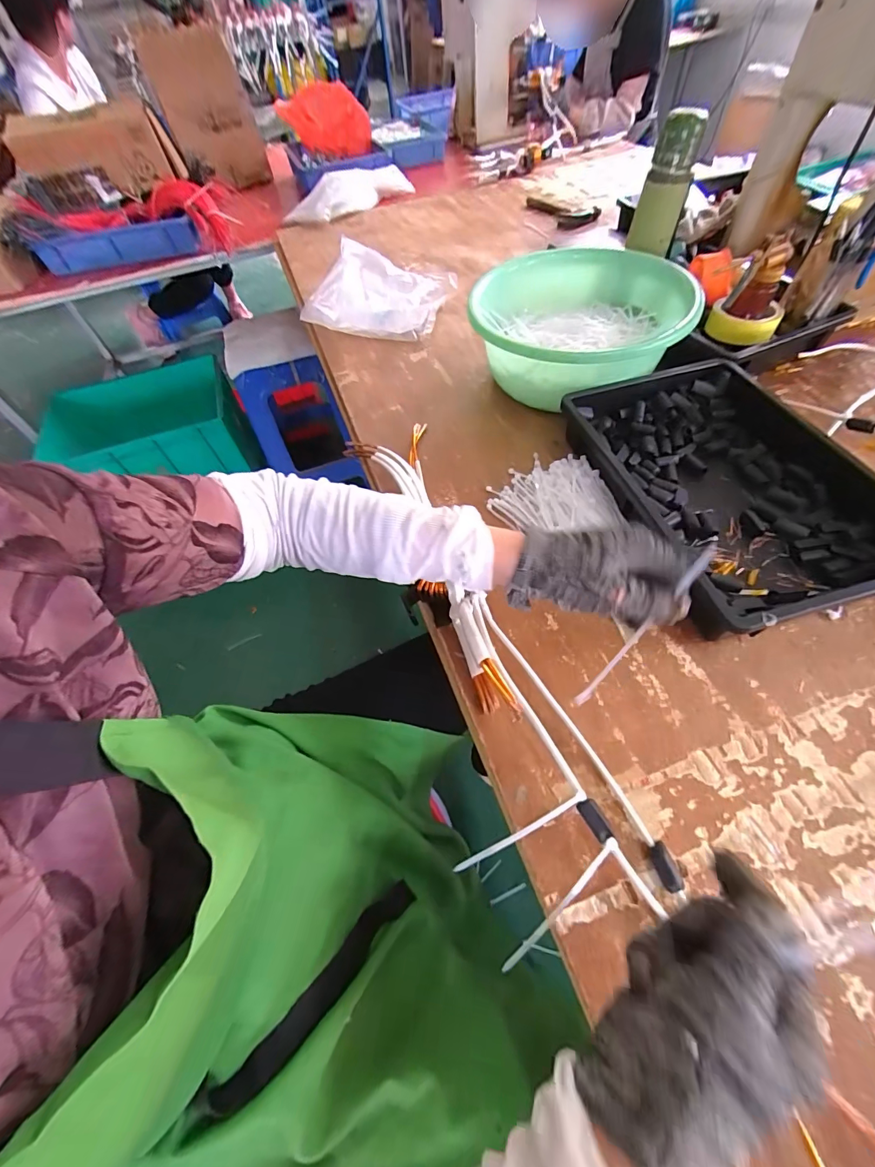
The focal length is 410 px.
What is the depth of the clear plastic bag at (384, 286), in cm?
79.1
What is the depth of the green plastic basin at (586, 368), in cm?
62.5
